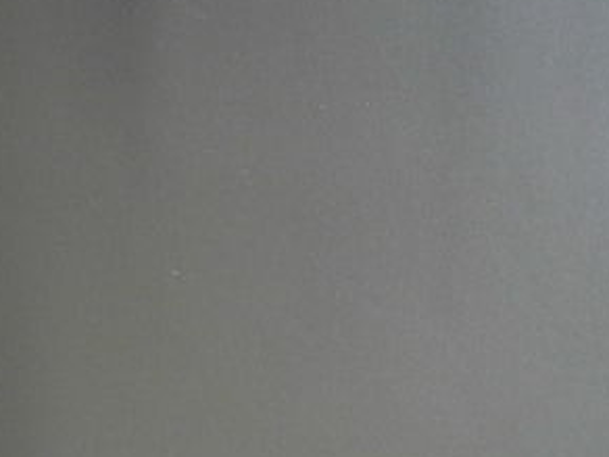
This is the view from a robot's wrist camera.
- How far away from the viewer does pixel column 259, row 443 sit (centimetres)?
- 31 cm.
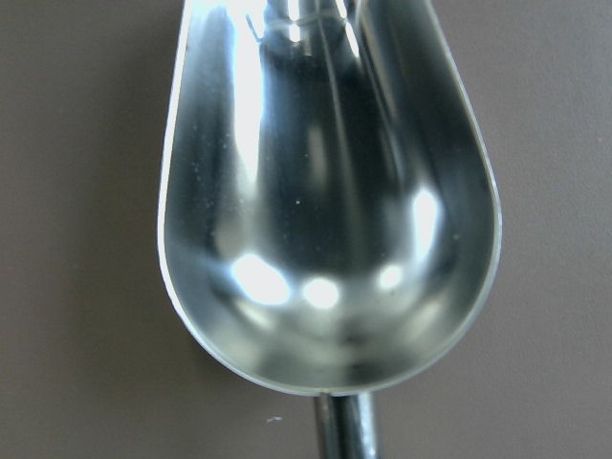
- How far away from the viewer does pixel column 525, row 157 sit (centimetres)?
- 16 cm.
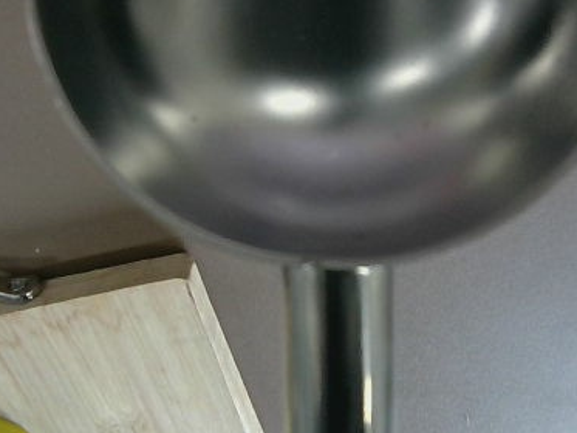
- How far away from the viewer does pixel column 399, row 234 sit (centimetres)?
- 11 cm.
